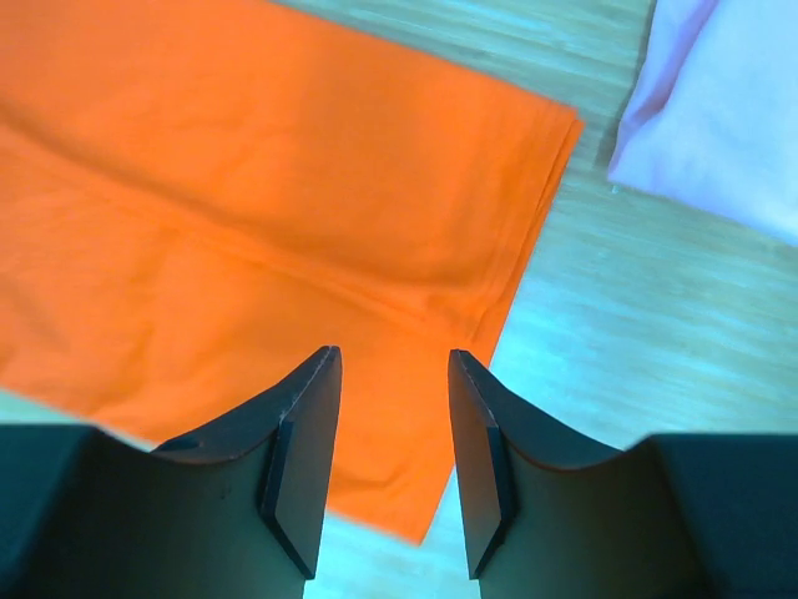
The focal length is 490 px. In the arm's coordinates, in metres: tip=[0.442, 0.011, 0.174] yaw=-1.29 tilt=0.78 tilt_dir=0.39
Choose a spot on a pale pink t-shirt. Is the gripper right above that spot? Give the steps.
Pale pink t-shirt: pixel (730, 120)
Going straight down, the gripper lands at: (423, 302)
Offset right in the image ≈ 0.153 m
Offset up in the image ≈ 0.097 m
Image right, in the arm's axes = (cos(yaw), sin(yaw)) = (cos(-1.29), sin(-1.29)) = (0.277, -0.961)
Image up, in the arm's axes = (-sin(yaw), cos(yaw)) = (0.961, 0.277)
Move = offset right · image right + offset up · image up = 0.153 · (0.277, -0.961) + 0.097 · (0.961, 0.277) = (0.136, -0.120) m
Target = tip + move = (0.442, 0.011) + (0.136, -0.120) = (0.578, -0.109) m
Distance to move = √(0.136² + (-0.120)²) = 0.181 m
Lined up (within 0.02 m)? 0.181 ≥ 0.02, so no
